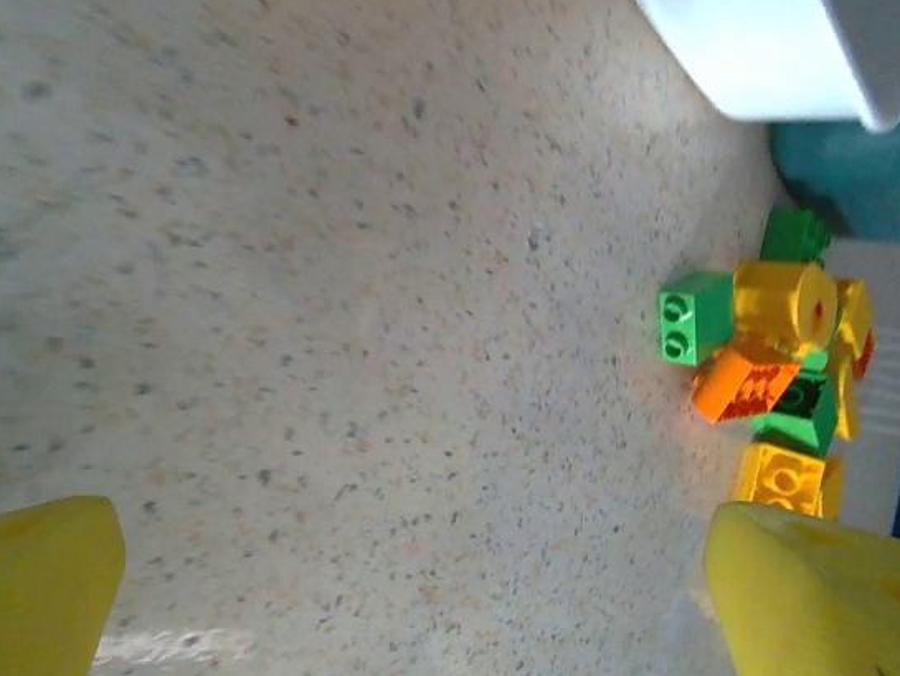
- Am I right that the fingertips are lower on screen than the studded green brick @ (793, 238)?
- yes
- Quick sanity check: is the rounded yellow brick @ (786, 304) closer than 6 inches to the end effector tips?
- no
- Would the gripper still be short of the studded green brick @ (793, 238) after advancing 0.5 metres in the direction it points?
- no
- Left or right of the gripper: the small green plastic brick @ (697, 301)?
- right
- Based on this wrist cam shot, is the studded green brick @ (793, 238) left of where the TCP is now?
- no
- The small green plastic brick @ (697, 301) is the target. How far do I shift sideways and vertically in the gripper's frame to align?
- 0.119 metres right and 0.051 metres down
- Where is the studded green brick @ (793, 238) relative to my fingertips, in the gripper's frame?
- 0.199 metres right, 0.052 metres down and 0.249 metres forward
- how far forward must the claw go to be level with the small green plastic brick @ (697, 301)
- 0.173 metres
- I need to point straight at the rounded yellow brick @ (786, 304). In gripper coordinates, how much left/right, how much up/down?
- 0.177 metres right and 0.068 metres down
